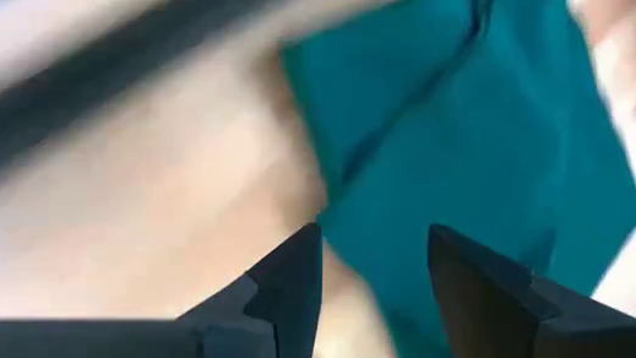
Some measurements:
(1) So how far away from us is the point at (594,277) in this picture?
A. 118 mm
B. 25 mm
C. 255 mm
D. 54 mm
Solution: C
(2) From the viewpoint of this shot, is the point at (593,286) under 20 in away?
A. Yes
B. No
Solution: A
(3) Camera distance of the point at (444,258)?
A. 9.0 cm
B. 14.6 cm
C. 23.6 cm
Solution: A
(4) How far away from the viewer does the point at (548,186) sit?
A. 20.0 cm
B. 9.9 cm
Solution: A
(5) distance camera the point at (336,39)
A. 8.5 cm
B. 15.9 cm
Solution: B
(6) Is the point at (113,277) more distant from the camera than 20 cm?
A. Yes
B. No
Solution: B
